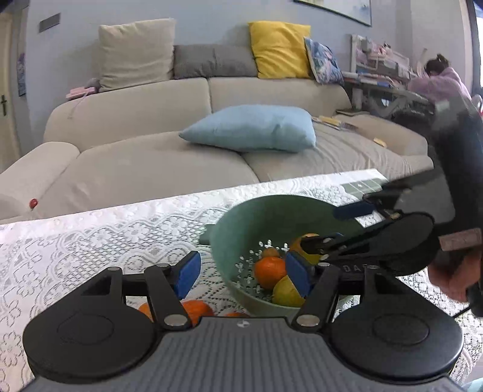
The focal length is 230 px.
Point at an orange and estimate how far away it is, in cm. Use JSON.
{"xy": [269, 270], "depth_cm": 26.7}
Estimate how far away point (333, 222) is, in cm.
30.9
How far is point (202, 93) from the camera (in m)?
1.10
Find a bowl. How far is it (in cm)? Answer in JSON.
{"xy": [259, 223], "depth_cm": 33.8}
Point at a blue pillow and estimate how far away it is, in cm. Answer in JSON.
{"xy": [244, 128], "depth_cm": 70.0}
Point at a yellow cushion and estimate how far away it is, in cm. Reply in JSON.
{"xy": [279, 49], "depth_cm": 113.5}
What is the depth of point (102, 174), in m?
0.60
